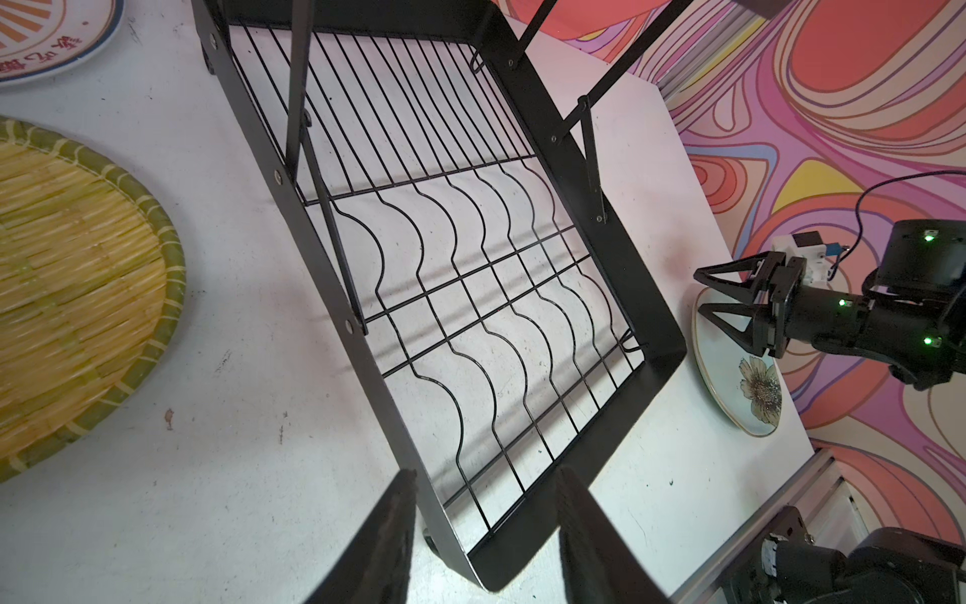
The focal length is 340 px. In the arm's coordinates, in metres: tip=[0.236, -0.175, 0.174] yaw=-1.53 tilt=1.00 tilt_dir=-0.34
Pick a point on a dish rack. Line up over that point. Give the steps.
Dish rack: at (507, 330)
Spot straight below the gripper: (357, 478)
Error right in the picture ≈ 0.111 m
Error up in the picture ≈ 0.109 m
Picture right, in the arm's axes = (cos(yaw), sin(yaw)) = (cos(-1.53), sin(-1.53)) = (0.041, -0.999)
Picture up, in the arm's axes = (-sin(yaw), cos(yaw)) = (0.999, 0.041)
Move = error right * picture right + error up * picture up = 0.111 * (0.041, -0.999) + 0.109 * (0.999, 0.041) = (0.113, -0.106) m
Target = tip + move = (0.236, -0.175) + (0.113, -0.106) = (0.349, -0.281) m
Distance to move = sqrt(0.113^2 + (-0.106)^2) = 0.155 m
Lined up to begin with (within 0.02 m)? 0.155 >= 0.02, so no
